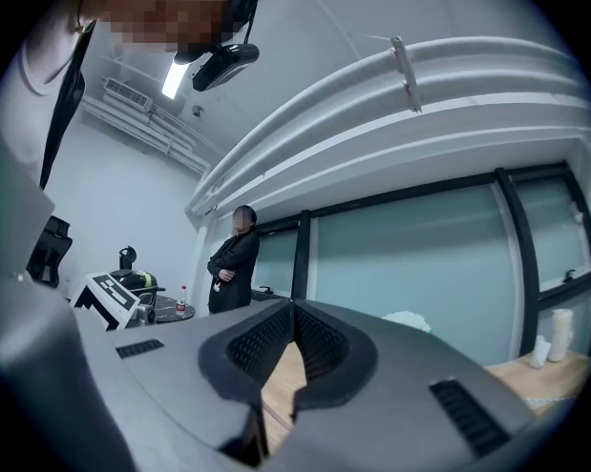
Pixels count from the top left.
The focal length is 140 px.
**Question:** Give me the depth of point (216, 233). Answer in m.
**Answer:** 2.139

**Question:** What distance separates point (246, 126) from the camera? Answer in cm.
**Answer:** 188.9

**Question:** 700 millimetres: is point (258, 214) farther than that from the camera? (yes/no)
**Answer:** Yes

